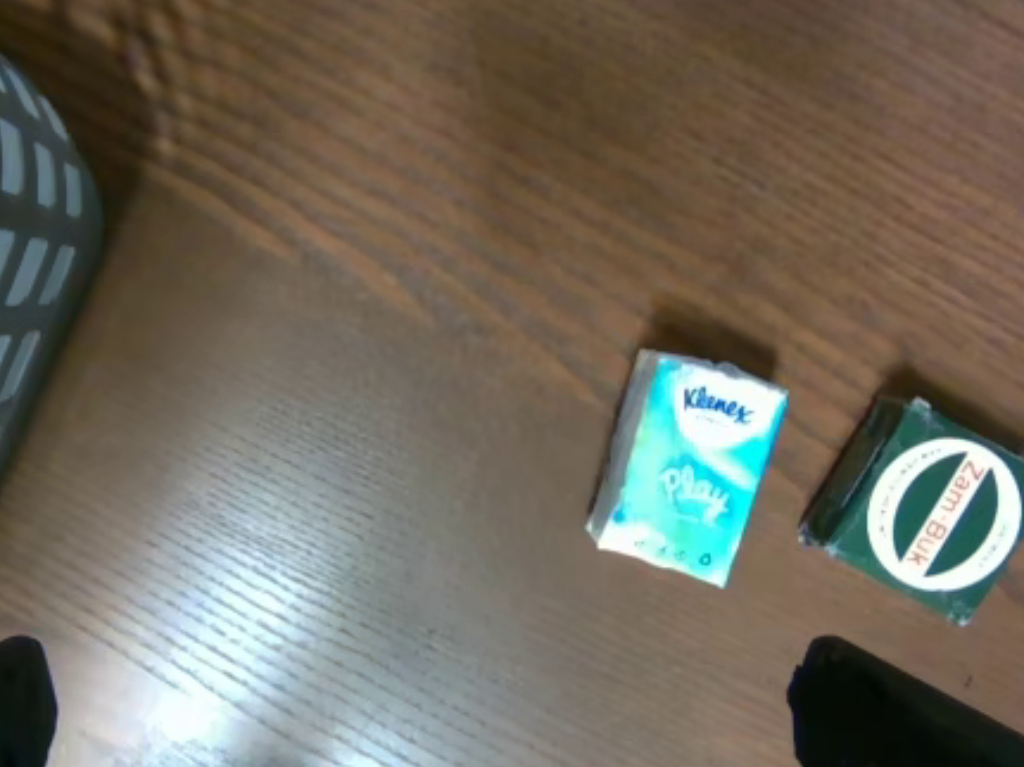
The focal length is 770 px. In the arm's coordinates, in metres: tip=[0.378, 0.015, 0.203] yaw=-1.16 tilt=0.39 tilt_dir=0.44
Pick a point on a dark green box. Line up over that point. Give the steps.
Dark green box: at (927, 504)
Spot straight below the gripper: (417, 457)
Gap right in the picture ≈ 0.185 m
Gap up in the picture ≈ -0.009 m
Picture right, in the arm's axes = (cos(yaw), sin(yaw)) = (cos(-1.16), sin(-1.16)) = (0.399, -0.917)
Picture up, in the arm's axes = (-sin(yaw), cos(yaw)) = (0.917, 0.399)
Move = gap right · picture right + gap up · picture up = 0.185 · (0.399, -0.917) + (-0.009) · (0.917, 0.399) = (0.066, -0.173) m
New position = tip + move = (0.378, 0.015) + (0.066, -0.173) = (0.444, -0.158) m
Length of the move = √(0.066² + (-0.173)²) = 0.185 m
Already lined up (within 0.02 m)? 0.185 ≥ 0.02, so no
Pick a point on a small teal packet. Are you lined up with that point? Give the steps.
Small teal packet: at (702, 411)
Spot straight below the gripper: (417, 457)
Gap right in the picture ≈ 0.100 m
Gap up in the picture ≈ 0.023 m
Picture right, in the arm's axes = (cos(yaw), sin(yaw)) = (cos(-1.16), sin(-1.16)) = (0.399, -0.917)
Picture up, in the arm's axes = (-sin(yaw), cos(yaw)) = (0.917, 0.399)
Move = gap right · picture right + gap up · picture up = 0.100 · (0.399, -0.917) + 0.023 · (0.917, 0.399) = (0.061, -0.083) m
New position = tip + move = (0.378, 0.015) + (0.061, -0.083) = (0.439, -0.068) m
Length of the move = √(0.061² + (-0.083)²) = 0.103 m
Lined up (within 0.02 m)? 0.103 ≥ 0.02, so no
